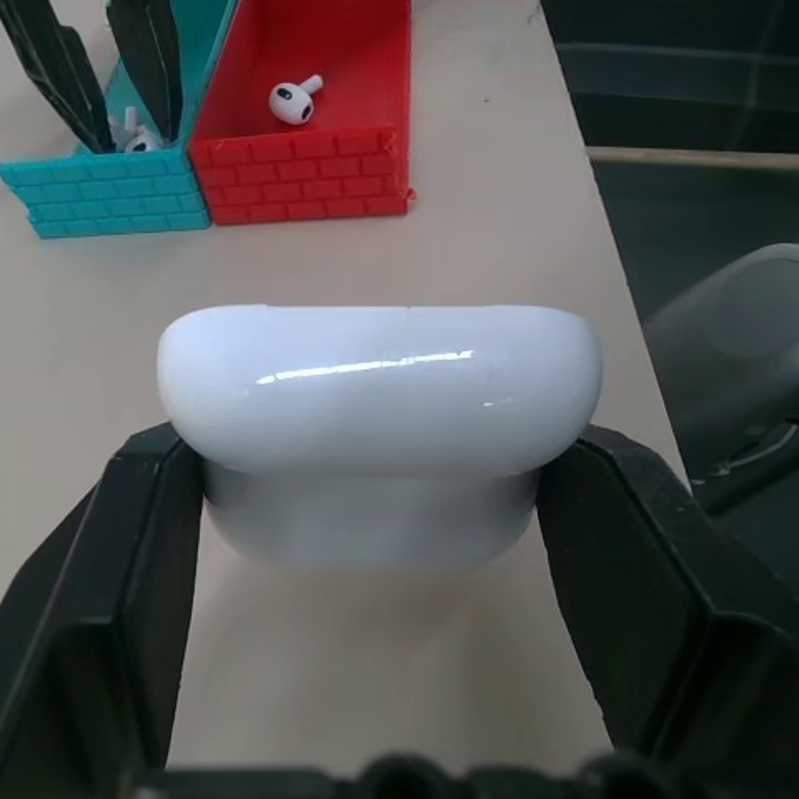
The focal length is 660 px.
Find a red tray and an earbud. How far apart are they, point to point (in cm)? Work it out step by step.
Red tray: at (265, 170), depth: about 21.7 cm
Earbud: at (288, 100), depth: about 25.5 cm
Offset across the image: about 4.2 cm
Depth offset = 25.5 - 21.7 = 3.8 cm
Total distance = sqrt(offset across the image^2 + depth offset^2) = sqrt(4.2^2 + 3.8^2) = 5.7 cm
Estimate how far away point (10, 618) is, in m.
0.06
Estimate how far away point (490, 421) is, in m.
0.07
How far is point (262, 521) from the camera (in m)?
0.10
